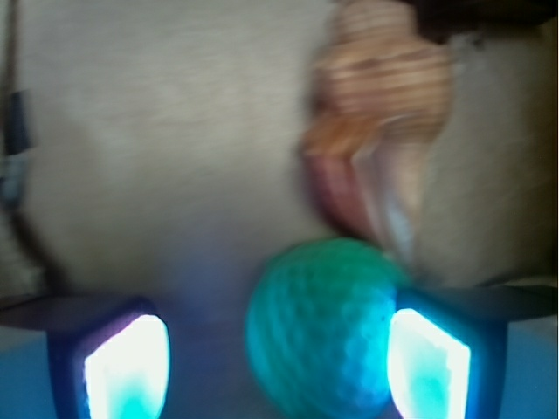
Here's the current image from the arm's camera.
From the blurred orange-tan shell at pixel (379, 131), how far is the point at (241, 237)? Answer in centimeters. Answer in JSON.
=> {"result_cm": 4.1}
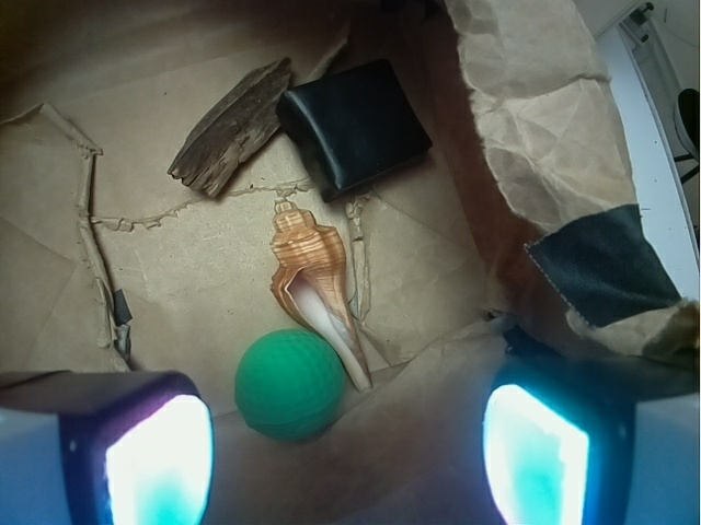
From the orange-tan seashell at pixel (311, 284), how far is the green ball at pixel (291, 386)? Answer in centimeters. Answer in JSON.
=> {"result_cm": 3.7}
